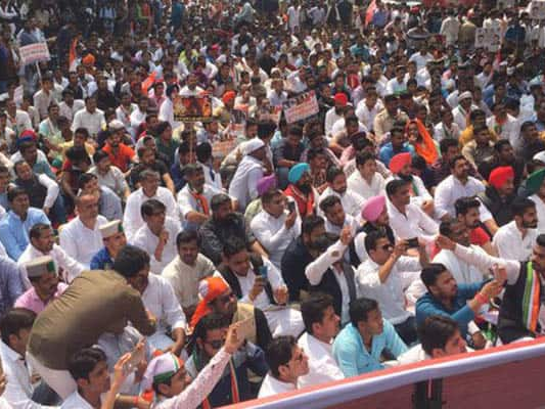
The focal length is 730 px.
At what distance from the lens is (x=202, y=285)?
4.54 metres

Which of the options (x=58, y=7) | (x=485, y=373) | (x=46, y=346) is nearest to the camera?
(x=485, y=373)

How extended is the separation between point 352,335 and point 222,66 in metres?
10.3

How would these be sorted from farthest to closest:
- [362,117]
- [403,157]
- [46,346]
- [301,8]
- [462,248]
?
[301,8], [362,117], [403,157], [462,248], [46,346]

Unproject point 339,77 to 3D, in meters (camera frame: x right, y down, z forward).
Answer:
(1.18, -2.24, 12.83)

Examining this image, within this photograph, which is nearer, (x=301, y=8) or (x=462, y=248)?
(x=462, y=248)

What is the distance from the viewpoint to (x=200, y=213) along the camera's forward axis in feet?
23.2

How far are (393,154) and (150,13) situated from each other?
45.3 ft

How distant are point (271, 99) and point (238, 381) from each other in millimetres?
8174

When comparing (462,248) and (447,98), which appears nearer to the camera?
(462,248)

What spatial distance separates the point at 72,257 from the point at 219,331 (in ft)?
7.38

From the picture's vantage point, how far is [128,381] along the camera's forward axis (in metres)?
4.04

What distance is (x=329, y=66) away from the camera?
15.0 m

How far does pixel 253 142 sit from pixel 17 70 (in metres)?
7.53

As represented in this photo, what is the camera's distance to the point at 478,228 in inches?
243

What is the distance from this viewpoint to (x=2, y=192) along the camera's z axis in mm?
7033

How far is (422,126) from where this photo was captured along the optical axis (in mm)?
9207

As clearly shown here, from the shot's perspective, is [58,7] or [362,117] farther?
[58,7]

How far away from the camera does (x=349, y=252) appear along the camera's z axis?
6.11 meters

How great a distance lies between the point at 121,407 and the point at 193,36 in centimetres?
1500

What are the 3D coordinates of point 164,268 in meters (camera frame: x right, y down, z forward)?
(-0.87, 0.51, 5.83)

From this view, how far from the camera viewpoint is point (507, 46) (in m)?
16.9

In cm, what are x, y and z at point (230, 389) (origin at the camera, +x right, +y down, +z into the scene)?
(-25, 110, 434)
